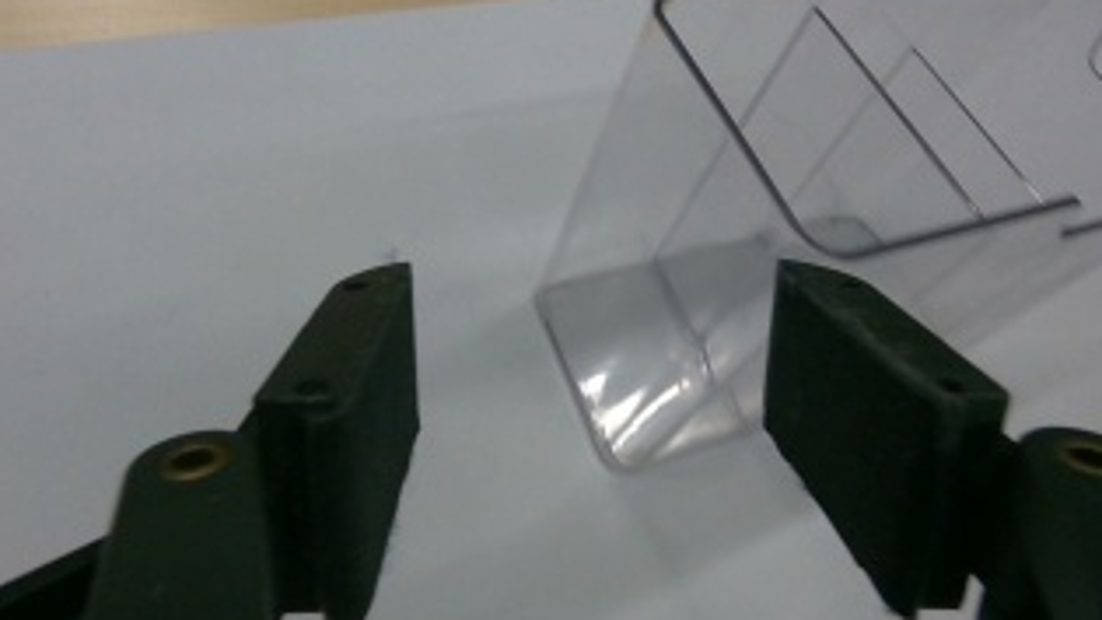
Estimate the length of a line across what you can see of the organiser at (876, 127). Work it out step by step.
True span ≈ 14.8 cm
Opposite edges: (546, 273), (1098, 59)
Span in the image = √((1098 - 546)² + (273 - 59)²) = 592 px
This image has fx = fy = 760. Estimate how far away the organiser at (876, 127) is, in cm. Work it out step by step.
Distance = focal length × true span / span in the image = 760 × 14.8 / 592 = 19.0 cm
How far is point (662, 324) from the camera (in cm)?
15.3
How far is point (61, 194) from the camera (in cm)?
20.3
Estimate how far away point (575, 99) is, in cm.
27.0
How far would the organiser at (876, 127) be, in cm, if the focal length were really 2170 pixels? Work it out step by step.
Distance = focal length × true span / span in the image = 2170 × 14.8 / 592 = 54.2 cm
